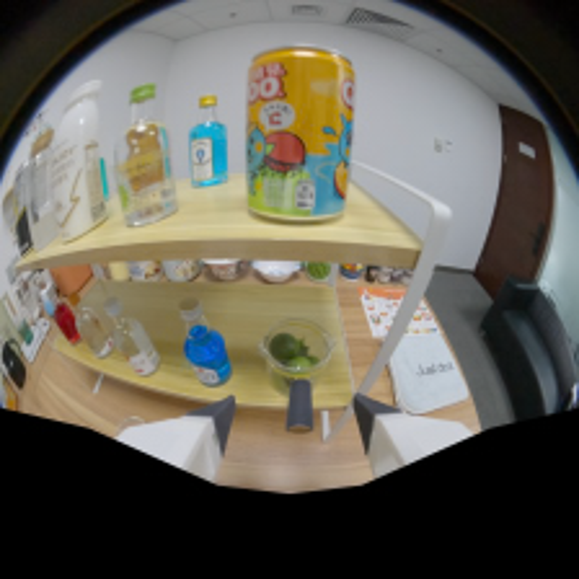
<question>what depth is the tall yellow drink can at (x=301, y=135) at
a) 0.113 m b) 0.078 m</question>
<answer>b)</answer>
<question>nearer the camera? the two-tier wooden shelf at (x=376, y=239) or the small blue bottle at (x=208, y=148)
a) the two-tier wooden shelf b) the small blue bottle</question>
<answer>a)</answer>
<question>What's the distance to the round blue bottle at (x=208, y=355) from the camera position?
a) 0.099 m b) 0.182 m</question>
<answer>b)</answer>
